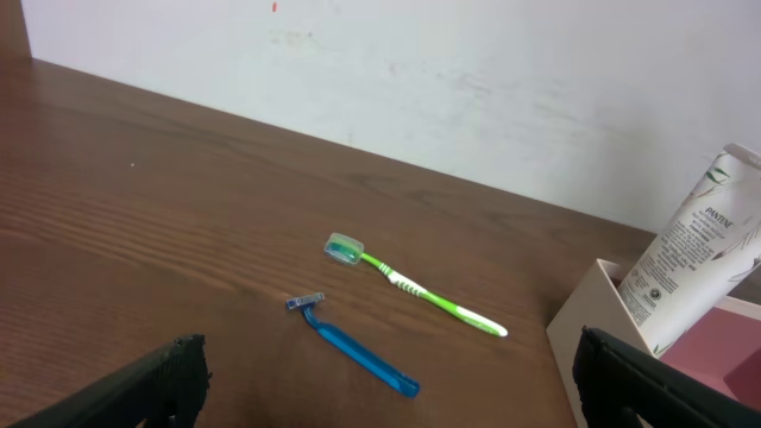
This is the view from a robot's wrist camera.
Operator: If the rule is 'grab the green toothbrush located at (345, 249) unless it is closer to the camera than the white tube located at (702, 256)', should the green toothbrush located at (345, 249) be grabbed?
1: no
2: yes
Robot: 2
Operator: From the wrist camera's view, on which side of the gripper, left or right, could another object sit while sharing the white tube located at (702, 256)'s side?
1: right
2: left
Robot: 1
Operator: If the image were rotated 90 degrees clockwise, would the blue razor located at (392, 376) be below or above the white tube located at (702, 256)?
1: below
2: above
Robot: 2
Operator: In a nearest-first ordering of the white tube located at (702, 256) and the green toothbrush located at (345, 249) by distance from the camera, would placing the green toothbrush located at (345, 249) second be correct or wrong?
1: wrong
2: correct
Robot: 2
